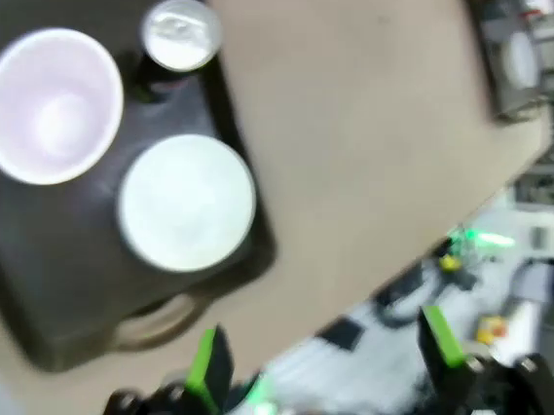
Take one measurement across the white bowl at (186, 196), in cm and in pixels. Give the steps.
Actual span: about 13.3 cm
Edges: (136, 253), (236, 153)
Apparent span = sqrt((236 - 136)^2 + (253 - 153)^2) = 141 px
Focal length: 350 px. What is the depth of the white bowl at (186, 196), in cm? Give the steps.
Depth = focal length * actual span / apparent span = 350 * 13.3 / 141 = 33.0 cm
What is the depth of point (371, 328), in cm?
77.2
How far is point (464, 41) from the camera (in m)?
0.561
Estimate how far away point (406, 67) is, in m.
0.490
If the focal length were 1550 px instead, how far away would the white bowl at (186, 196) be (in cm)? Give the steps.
Depth = focal length * actual span / apparent span = 1550 * 13.3 / 141 = 146.2 cm
